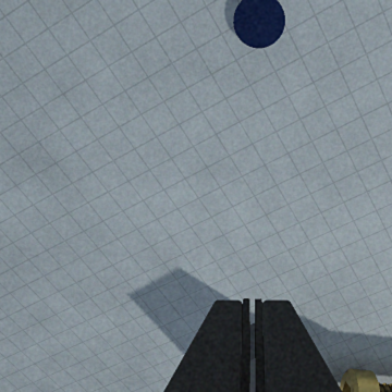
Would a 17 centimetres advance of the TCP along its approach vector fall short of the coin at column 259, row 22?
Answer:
No
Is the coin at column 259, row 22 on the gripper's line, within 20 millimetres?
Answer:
No
